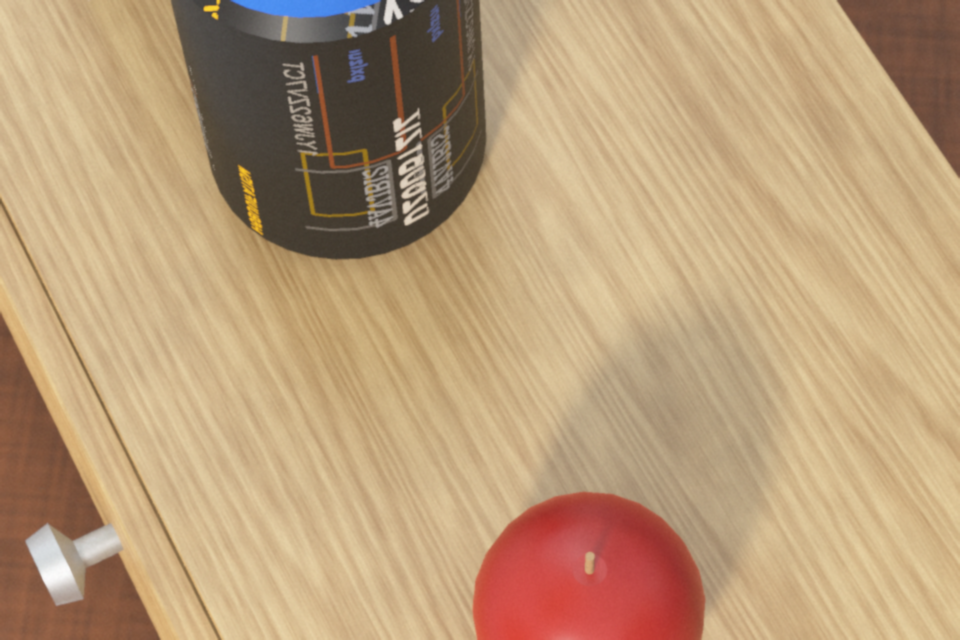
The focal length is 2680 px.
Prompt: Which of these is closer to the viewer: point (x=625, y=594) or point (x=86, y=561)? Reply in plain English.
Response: Weighing point (x=625, y=594) against point (x=86, y=561) for camera distance, the nearer is point (x=625, y=594).

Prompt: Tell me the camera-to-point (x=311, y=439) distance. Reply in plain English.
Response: Point (x=311, y=439) is at a depth of 32.0 in.

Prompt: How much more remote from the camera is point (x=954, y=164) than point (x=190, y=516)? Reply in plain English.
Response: Point (x=954, y=164) sits deeper in the scene than point (x=190, y=516), by 9.9 in.

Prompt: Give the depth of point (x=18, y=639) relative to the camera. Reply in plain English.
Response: Point (x=18, y=639) is at a depth of 38.4 in.

